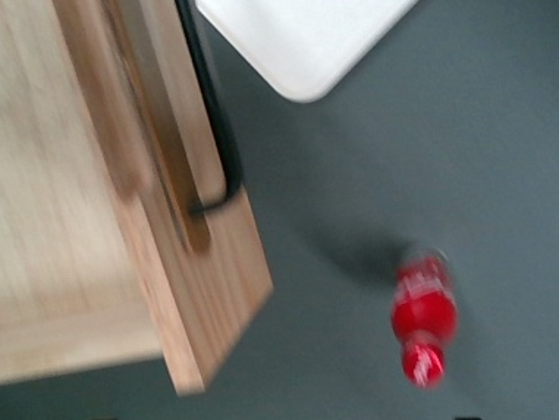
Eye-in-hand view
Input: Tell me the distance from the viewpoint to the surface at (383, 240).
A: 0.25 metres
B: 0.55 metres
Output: B
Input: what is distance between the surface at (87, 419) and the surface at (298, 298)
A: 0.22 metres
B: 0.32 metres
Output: B
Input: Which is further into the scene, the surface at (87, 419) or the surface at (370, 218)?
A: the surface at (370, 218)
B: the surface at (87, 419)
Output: B
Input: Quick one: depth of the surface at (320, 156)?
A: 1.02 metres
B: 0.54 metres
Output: B
